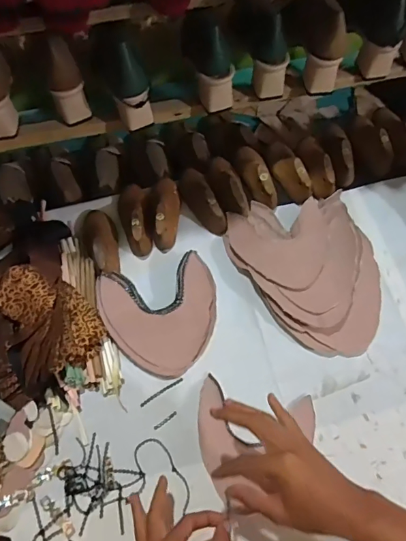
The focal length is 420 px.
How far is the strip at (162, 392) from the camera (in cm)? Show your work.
Endpoints: (140, 406), (182, 378)
True size ≈ 7.5 cm
Apparent size = sqrt((182 - 140)^2 + (406 - 378)^2) = 50 px
Depth = focal length * true size / apparent size = 420 * 7.5 / 50 = 63.0 cm
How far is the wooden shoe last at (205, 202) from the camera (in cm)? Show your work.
Endpoints: (184, 171), (221, 236)
True size ≈ 12.8 cm
Apparent size = sqrt((221 - 184)^2 + (236 - 171)^2) = 75 px
Depth = focal length * true size / apparent size = 420 * 12.8 / 75 = 71.7 cm
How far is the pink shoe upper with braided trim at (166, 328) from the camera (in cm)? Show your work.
Endpoints: (184, 254), (183, 373)
True size ≈ 18.1 cm
Apparent size = sqrt((184 - 183)^2 + (373 - 254)^2) = 119 px
Depth = focal length * true size / apparent size = 420 * 18.1 / 119 = 63.9 cm
